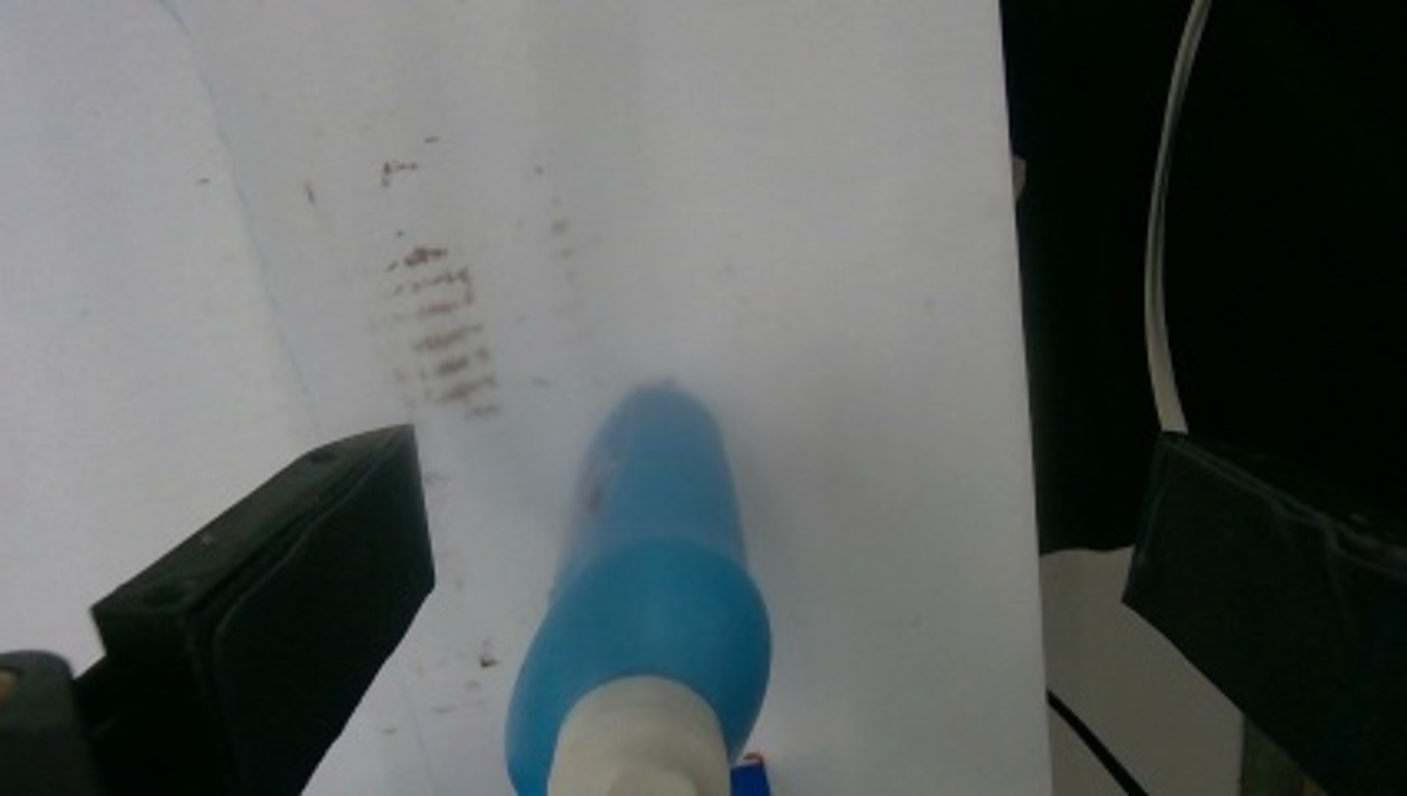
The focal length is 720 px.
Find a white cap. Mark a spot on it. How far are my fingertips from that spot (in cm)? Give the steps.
Where the fingertips would meet: at (765, 446), depth ~ 11.4 cm
White cap: at (642, 737), depth ~ 12.5 cm
Forward = object depth - fingertip depth = 12.5 - 11.4 = 1.1 cm
Right of the fingertips ~ -2.0 cm
Down from the fingertips ~ 5.2 cm
Straight-line distance = sqrt(forward**2 + right**2 + down**2) = sqrt(1.1**2 + (-2.0)**2 + 5.2**2) = 5.7 cm
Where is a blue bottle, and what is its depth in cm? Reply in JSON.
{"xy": [642, 678], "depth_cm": 13.9}
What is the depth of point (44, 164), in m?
0.268
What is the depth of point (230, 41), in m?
0.265
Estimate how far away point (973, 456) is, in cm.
31.9
